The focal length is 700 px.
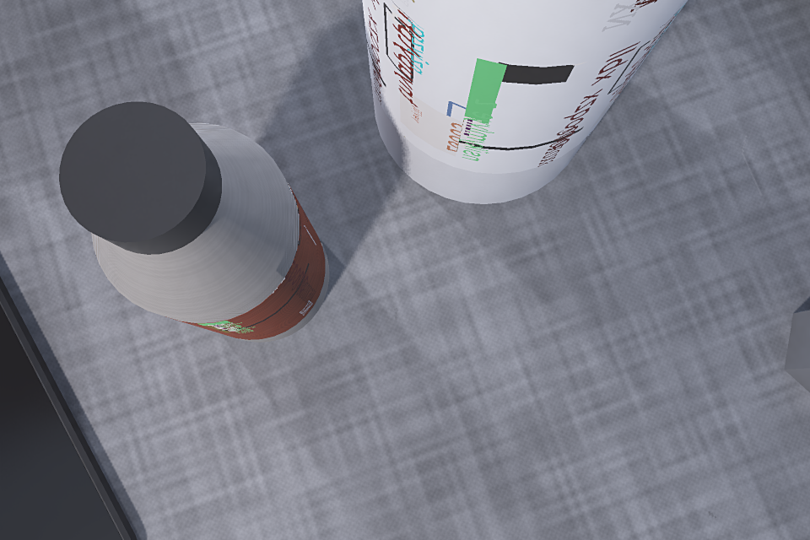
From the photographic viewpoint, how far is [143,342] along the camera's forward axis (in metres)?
0.27

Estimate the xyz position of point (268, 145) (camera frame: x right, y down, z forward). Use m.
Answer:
(-0.055, -0.050, 0.282)

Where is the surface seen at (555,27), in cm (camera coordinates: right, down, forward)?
(3.1, -4.9, 14.2)

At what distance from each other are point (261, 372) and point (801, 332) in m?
0.20

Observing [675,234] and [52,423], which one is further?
[675,234]

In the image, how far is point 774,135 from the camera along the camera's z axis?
0.928ft

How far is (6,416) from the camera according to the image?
25.6 cm

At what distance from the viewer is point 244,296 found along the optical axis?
0.18 meters

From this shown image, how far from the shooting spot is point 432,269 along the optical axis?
0.897 feet

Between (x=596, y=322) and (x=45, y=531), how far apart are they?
217mm

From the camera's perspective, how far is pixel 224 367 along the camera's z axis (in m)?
0.27

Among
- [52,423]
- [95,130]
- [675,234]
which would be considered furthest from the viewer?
[675,234]

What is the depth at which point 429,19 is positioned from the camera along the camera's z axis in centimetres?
15.5

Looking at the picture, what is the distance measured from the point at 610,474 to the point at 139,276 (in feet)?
0.61

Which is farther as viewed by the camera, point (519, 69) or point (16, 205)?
point (16, 205)

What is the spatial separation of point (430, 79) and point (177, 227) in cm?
7.9

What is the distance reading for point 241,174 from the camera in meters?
0.17

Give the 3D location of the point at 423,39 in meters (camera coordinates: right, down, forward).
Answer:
(0.004, -0.055, 0.165)

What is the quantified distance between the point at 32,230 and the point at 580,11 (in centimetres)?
23.2

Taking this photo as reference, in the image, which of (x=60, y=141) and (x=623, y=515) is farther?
(x=60, y=141)

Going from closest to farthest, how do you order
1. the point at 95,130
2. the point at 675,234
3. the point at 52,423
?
the point at 95,130 → the point at 52,423 → the point at 675,234

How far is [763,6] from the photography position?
292mm

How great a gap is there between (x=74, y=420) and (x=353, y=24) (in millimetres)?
191
